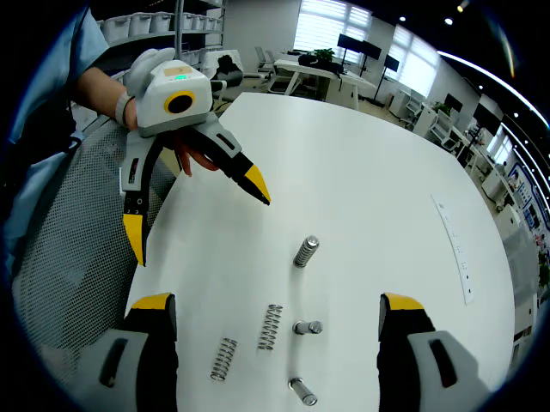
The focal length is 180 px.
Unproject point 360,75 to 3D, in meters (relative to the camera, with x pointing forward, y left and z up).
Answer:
(3.012, -1.909, 3.215)

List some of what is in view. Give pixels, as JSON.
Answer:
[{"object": "mesh chair", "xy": [68, 257]}]

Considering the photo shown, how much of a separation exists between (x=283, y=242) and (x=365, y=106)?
403.8cm

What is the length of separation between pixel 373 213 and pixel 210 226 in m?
0.263

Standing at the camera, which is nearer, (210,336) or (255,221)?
(210,336)

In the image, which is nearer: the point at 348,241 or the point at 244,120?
the point at 348,241

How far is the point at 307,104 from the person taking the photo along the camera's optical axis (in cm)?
56.3

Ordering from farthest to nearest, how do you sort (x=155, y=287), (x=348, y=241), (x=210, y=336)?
(x=348, y=241) > (x=155, y=287) > (x=210, y=336)

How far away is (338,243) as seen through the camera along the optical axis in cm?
24.4

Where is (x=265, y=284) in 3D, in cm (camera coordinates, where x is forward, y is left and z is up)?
(20.1, 1.6, -8.4)

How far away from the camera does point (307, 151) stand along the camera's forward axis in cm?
36.9

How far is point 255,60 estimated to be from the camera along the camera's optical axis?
2.360 metres

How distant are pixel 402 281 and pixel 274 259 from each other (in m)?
0.197

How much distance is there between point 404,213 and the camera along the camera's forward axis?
0.973 feet

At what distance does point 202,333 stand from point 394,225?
332 mm

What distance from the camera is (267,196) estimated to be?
0.721ft

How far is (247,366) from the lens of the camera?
0.140 meters

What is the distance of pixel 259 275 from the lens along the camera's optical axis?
206mm
